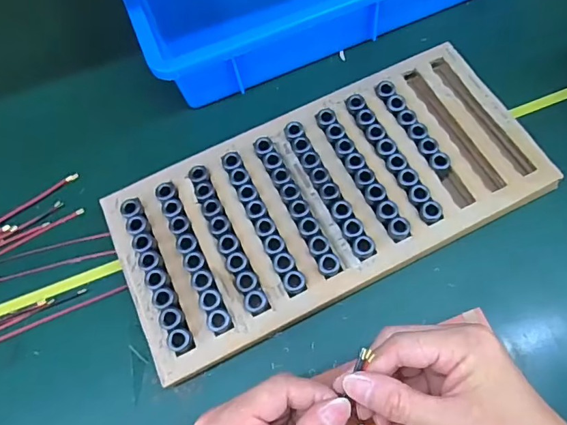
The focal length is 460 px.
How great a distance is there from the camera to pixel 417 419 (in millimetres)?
260

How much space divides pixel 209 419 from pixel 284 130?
0.246 meters

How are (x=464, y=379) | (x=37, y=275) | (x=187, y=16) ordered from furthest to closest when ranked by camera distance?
(x=187, y=16), (x=37, y=275), (x=464, y=379)

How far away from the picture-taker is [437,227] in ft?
1.206

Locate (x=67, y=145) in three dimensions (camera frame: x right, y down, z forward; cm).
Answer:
(-21.6, -6.7, 48.6)

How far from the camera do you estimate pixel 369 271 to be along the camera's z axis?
36.4 centimetres

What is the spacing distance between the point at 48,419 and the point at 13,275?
0.130 meters

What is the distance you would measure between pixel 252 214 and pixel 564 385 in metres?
0.270

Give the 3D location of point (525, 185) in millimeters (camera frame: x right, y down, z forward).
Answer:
(201, -23, 370)

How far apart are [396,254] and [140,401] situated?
22.8 cm

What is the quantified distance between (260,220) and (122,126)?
0.664 feet

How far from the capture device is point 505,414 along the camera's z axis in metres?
0.252

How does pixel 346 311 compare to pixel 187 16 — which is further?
pixel 187 16

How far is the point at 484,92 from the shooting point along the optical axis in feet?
1.354

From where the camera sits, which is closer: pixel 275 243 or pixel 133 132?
pixel 275 243

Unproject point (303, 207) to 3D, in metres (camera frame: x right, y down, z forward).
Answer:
(0.017, -0.005, 0.384)

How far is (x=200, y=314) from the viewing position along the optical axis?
0.366 m

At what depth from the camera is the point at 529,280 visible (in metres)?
0.364

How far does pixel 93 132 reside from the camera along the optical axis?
0.488 meters

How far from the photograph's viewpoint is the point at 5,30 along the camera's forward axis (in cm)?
57.0

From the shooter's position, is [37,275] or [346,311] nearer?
[346,311]

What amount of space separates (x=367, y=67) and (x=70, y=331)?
1.205ft

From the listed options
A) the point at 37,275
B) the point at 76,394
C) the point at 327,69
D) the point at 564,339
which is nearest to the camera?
the point at 564,339
